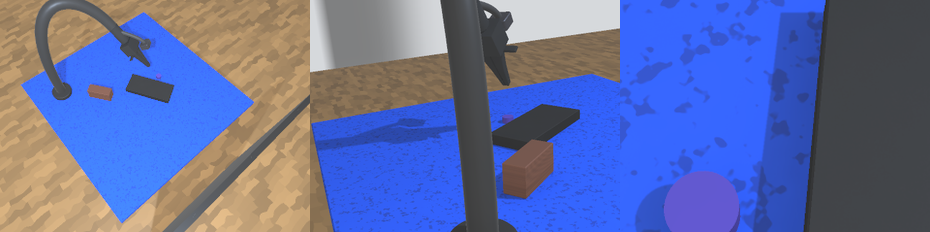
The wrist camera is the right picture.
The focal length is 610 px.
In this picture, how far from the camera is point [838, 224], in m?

Close to 0.197 metres.

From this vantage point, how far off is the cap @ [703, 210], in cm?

20.7 centimetres.

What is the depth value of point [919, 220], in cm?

Somewhere near 19.8 centimetres.

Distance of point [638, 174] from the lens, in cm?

Maybe 22.5 centimetres.

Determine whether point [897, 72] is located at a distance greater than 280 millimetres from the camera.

nope

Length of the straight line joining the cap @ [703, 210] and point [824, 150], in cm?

Roughly 4.5 centimetres in a straight line.

